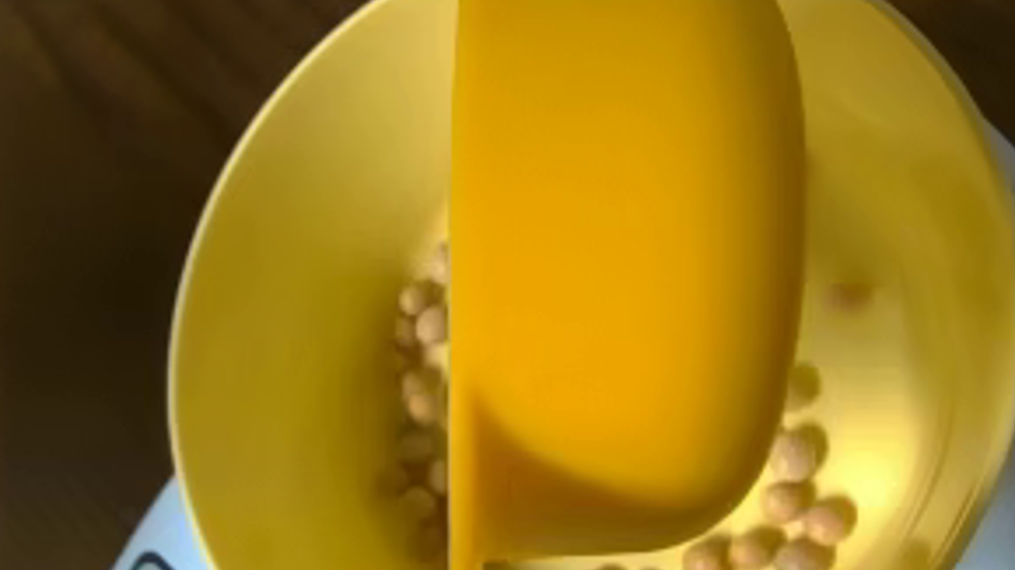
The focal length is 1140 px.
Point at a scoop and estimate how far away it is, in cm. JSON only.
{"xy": [628, 89], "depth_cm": 9.4}
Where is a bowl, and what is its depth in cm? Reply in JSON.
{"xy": [323, 218], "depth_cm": 18.7}
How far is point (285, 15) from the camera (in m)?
0.291
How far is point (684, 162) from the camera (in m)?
0.094
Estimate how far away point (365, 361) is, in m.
0.196
